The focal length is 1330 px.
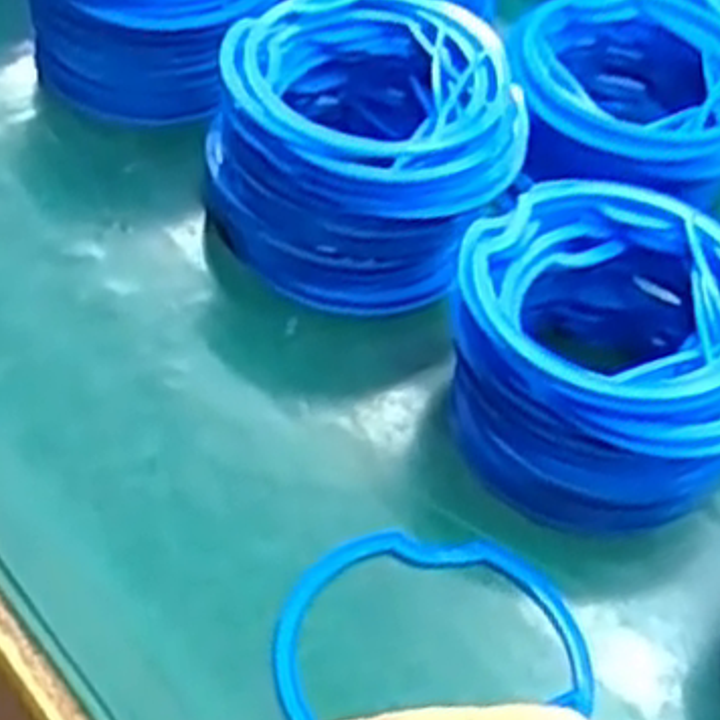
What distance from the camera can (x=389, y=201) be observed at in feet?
1.534

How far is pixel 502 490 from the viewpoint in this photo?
0.434 m

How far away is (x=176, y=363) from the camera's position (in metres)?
0.460

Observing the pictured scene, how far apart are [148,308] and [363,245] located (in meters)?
0.079

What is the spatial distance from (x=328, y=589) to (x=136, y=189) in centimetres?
19.5

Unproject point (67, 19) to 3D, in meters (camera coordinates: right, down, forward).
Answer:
(-0.114, -0.132, 0.533)

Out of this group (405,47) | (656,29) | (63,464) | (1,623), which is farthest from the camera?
(656,29)

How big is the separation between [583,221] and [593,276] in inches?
0.92

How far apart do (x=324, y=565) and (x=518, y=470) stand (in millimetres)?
70

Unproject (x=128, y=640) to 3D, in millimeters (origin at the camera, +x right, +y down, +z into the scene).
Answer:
(-69, 83, 386)

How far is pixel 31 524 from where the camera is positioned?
1.333 feet

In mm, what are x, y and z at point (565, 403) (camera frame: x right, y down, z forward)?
(63, 14, 417)

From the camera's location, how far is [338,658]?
39.1cm

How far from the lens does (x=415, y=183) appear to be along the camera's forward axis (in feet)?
1.526

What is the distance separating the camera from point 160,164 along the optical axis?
530mm

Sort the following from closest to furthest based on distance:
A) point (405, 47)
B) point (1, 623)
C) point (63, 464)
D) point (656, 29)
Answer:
point (1, 623) < point (63, 464) < point (405, 47) < point (656, 29)

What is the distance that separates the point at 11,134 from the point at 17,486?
0.577ft

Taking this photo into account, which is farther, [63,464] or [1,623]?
[63,464]

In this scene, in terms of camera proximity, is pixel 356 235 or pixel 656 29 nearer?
pixel 356 235

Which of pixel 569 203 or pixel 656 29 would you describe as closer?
pixel 569 203

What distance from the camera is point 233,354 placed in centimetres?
46.7

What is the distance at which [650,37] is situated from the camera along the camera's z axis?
0.580 metres

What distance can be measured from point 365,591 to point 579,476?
7.8cm
